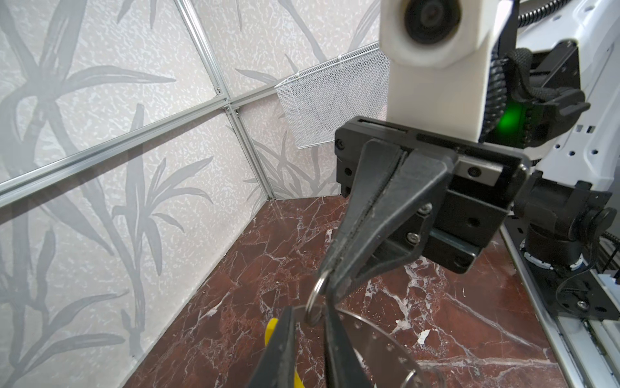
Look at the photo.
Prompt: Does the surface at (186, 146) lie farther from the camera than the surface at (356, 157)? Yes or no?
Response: yes

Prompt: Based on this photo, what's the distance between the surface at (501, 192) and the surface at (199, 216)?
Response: around 0.714 m

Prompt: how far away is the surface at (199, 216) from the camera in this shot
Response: around 0.671 m

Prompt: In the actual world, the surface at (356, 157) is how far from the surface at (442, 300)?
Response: around 0.363 m

